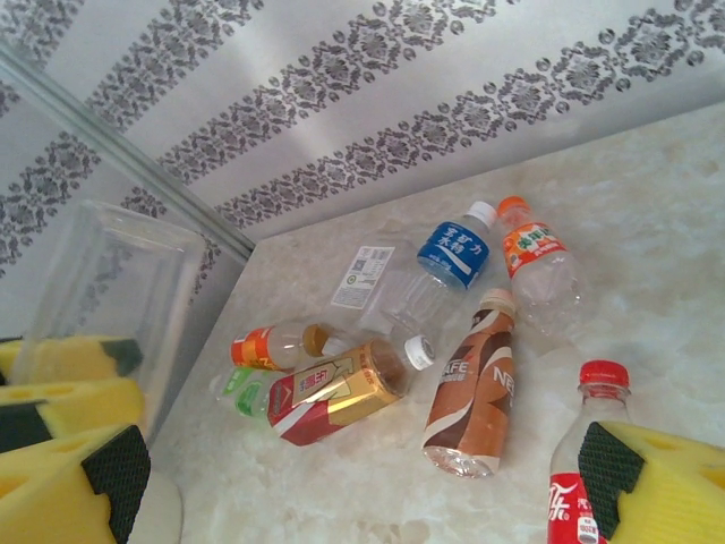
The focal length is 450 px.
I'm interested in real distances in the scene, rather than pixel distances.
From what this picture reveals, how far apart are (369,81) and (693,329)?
417 millimetres

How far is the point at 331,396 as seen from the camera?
42.9cm

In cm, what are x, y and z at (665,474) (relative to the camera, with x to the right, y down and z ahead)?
(4.7, 3.1, 6.9)

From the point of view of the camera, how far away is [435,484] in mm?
374

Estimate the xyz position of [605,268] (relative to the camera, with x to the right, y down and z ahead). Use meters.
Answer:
(0.214, -0.008, 0.390)

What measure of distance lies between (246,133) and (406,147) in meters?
0.25

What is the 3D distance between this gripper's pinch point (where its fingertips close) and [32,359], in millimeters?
196

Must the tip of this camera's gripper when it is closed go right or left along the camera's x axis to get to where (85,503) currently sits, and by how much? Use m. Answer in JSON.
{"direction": "left", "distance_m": 0.048}

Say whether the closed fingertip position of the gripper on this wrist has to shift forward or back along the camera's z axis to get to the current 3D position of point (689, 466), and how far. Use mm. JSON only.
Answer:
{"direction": "back", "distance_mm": 23}

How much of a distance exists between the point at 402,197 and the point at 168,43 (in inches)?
14.78

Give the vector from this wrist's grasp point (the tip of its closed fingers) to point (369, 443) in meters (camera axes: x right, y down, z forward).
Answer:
(0.006, 0.130, 0.348)

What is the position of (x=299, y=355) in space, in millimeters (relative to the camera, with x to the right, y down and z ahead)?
(-78, 97, 554)

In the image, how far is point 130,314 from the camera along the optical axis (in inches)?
9.02

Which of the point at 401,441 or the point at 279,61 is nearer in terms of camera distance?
the point at 401,441

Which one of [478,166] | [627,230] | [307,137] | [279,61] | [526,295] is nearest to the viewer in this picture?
[526,295]

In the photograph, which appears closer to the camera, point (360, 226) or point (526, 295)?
point (526, 295)

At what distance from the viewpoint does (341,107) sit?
58.0 centimetres

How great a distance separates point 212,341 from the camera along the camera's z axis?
2.575 feet

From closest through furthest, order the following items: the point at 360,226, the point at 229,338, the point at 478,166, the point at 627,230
the point at 627,230
the point at 478,166
the point at 360,226
the point at 229,338

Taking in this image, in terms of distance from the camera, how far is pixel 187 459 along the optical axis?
0.62m

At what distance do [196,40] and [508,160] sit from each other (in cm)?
42.4

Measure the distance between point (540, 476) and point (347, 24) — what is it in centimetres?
47.6

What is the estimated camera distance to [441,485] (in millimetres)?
370

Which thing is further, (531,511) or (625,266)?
(625,266)

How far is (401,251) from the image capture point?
1.655 ft

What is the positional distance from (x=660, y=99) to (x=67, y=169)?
0.83 m

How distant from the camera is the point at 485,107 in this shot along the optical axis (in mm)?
515
